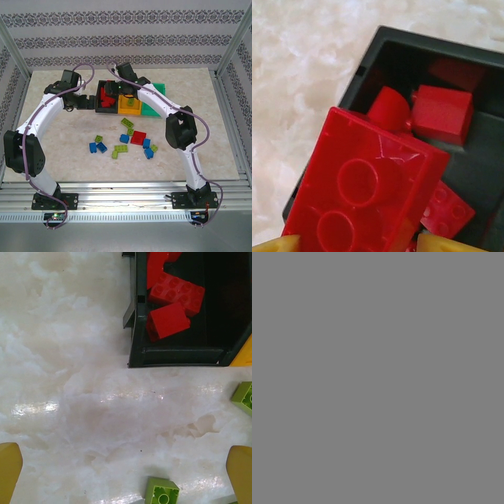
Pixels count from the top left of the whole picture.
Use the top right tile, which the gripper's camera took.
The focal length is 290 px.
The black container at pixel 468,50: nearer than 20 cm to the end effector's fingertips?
Yes
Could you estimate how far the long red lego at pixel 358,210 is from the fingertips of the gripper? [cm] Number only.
1.9
